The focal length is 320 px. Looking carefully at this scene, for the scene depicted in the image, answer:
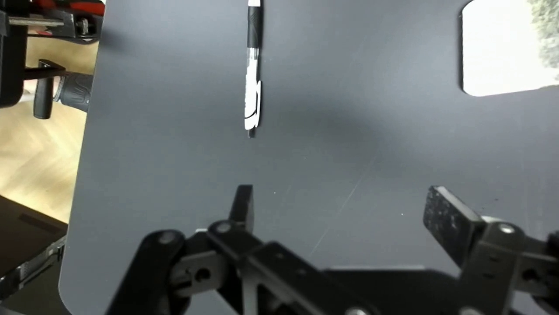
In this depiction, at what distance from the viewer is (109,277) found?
1.417 feet

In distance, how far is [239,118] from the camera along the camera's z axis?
0.324 m

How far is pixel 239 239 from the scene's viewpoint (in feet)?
0.354

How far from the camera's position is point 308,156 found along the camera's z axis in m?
0.321

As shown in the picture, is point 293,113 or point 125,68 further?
point 125,68

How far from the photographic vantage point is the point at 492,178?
0.291 m

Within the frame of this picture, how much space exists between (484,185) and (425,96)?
3.95 inches

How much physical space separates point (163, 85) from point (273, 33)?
126 mm

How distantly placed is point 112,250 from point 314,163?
0.291 m

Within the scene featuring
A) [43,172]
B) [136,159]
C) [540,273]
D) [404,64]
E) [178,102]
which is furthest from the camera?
[43,172]

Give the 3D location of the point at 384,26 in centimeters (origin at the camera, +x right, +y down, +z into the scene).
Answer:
(8.7, -11.2, 27.1)

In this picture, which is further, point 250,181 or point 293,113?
point 250,181

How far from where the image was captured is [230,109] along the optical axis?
0.323m

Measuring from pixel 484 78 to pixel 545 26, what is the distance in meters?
0.052

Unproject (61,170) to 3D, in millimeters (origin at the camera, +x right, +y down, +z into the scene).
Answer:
(-889, 46, 1296)

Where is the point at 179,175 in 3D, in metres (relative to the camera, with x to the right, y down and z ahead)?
(-0.115, 0.018, 0.360)

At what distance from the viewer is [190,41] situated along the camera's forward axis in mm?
310

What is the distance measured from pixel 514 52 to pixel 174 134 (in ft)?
1.042

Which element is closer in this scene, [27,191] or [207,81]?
[207,81]

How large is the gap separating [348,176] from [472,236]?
19.8 cm

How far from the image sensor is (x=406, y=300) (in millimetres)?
84

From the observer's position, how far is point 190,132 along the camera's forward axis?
1.117 ft

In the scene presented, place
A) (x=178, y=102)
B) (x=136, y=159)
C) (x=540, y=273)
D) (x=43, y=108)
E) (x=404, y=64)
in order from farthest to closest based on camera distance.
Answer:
(x=43, y=108), (x=136, y=159), (x=178, y=102), (x=404, y=64), (x=540, y=273)
